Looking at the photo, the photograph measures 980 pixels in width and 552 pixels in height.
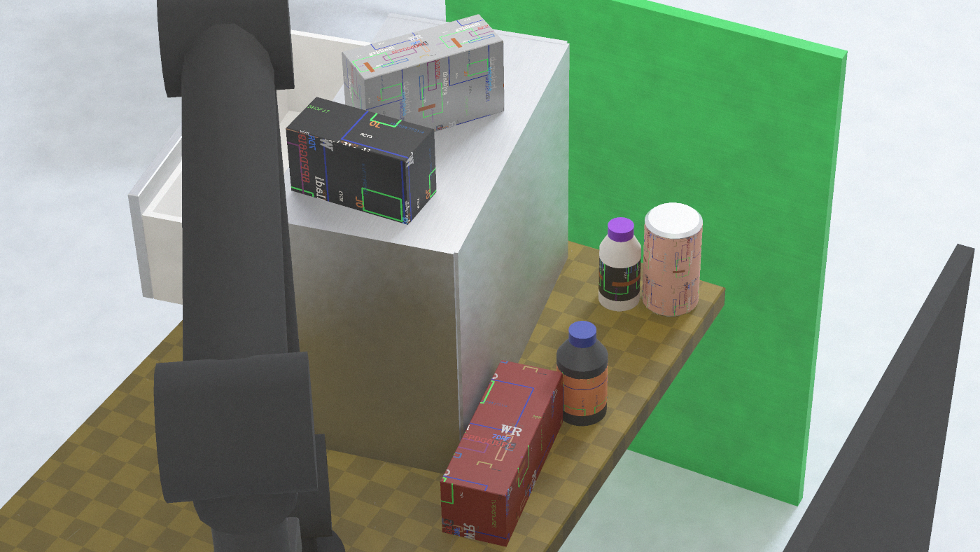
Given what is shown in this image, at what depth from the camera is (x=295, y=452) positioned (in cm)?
154.8

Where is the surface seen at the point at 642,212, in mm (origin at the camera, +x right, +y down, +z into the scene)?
(211, -88, 3061)

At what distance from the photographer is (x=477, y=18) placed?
2.341 metres

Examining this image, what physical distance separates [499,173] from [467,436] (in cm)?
27.7

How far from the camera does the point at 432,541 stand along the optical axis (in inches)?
90.12

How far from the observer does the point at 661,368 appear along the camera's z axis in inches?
98.22

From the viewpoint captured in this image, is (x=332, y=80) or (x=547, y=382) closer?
(x=547, y=382)

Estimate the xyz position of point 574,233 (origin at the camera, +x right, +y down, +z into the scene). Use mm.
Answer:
(120, -60, 3144)

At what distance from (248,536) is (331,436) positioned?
2.521 ft

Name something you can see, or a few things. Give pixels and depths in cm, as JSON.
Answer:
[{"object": "bottle", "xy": [619, 266], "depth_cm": 253.3}]

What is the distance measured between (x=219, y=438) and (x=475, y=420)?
80.2 cm

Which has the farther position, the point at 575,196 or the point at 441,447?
the point at 575,196

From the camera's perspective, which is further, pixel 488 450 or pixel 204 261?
pixel 488 450

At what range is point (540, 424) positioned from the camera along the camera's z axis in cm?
232.5

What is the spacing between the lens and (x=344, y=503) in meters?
2.335

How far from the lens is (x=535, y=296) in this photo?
2.531 meters

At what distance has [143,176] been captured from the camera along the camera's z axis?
7.542 feet

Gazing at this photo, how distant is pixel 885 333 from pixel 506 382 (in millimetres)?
1335
